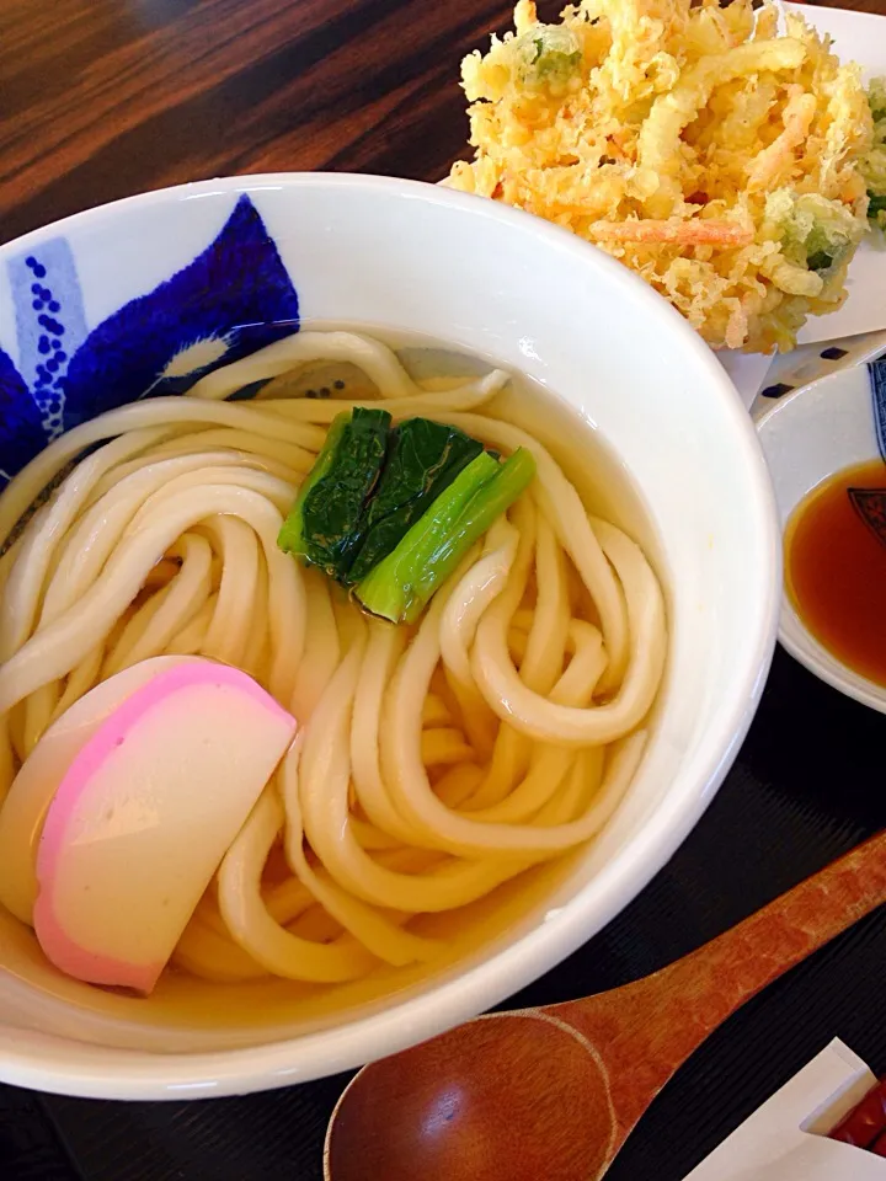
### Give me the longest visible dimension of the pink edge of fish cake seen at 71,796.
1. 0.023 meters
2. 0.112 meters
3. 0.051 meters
3.

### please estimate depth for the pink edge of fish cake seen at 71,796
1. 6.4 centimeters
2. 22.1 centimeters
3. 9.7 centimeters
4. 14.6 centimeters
2.

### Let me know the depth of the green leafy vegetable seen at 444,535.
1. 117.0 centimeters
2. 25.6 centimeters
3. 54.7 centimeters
2.

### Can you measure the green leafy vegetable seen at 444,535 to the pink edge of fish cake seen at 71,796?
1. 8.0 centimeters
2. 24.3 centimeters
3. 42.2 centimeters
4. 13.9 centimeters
1.

